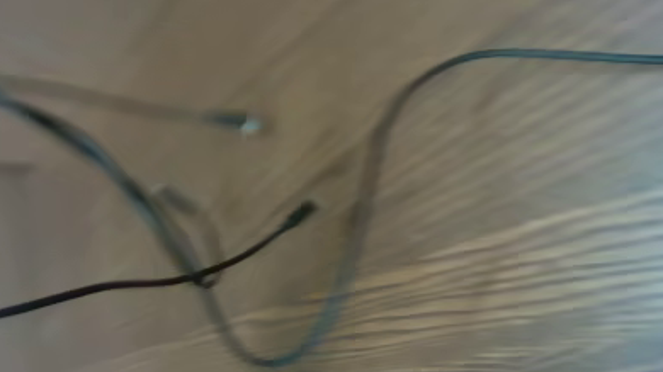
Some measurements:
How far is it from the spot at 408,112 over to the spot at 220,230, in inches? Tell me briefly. Straight-line distance, the spot at 408,112 to the spot at 220,230: 10.3 inches.
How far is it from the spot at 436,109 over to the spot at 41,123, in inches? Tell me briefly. Straight-line distance, the spot at 436,109 to the spot at 41,123: 30.5 inches.
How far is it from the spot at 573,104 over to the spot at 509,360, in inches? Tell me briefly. Straight-line distance, the spot at 573,104 to the spot at 509,360: 6.0 inches.
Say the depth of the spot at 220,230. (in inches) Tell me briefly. Measured from the camera, the spot at 220,230 is 22.2 inches away.
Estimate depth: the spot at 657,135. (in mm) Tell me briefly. Measured from the camera, the spot at 657,135 is 253 millimeters away.
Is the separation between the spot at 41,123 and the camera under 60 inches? yep
